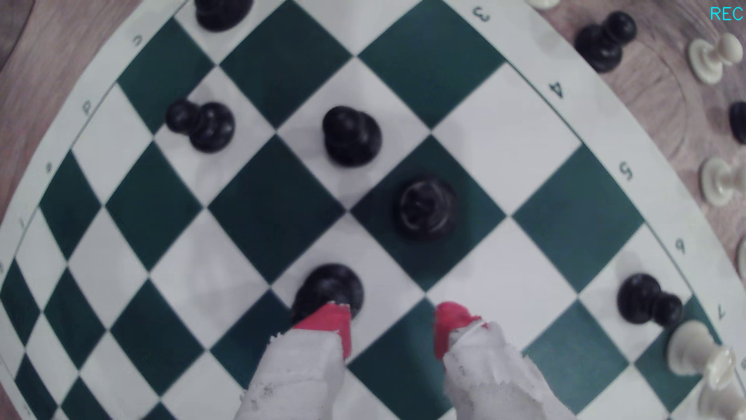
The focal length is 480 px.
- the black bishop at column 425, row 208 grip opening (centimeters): 1.8
